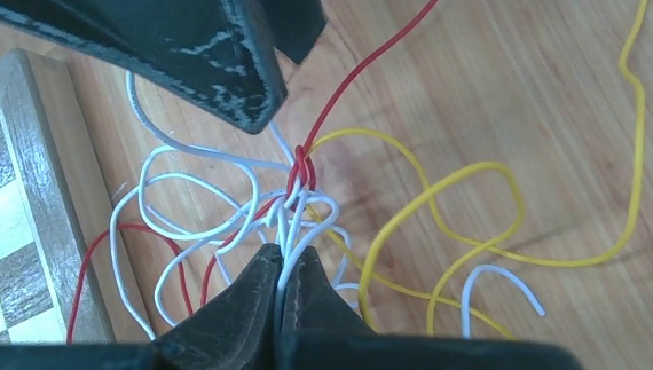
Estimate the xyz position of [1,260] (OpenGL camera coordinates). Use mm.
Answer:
(-144, -33, -208)

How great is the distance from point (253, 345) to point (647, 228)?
5.18 inches

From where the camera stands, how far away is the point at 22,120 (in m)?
0.207

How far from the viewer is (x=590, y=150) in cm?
15.6

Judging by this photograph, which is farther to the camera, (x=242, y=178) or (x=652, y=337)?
(x=242, y=178)

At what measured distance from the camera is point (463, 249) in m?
0.168

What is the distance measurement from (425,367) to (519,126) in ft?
0.478

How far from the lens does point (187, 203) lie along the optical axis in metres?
0.206

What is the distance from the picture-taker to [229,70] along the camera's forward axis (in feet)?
0.306

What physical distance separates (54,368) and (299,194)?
0.128 m

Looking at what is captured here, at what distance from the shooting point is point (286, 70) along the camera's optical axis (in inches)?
7.56

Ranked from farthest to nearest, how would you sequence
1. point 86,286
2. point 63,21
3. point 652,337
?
point 86,286
point 652,337
point 63,21

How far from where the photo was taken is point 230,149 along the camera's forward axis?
0.199m

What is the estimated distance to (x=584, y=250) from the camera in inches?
6.14

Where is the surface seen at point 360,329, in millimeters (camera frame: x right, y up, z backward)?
(6, -25, -84)

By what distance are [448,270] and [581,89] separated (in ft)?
0.233

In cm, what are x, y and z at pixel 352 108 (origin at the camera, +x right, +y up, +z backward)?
(0.9, 2.8, -18.3)

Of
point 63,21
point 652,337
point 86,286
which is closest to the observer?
point 63,21

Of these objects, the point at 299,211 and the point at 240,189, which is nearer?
the point at 299,211

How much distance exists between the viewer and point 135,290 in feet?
0.687

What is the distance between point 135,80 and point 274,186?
8.4cm

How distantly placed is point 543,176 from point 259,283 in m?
0.102

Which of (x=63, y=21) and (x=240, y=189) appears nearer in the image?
(x=63, y=21)
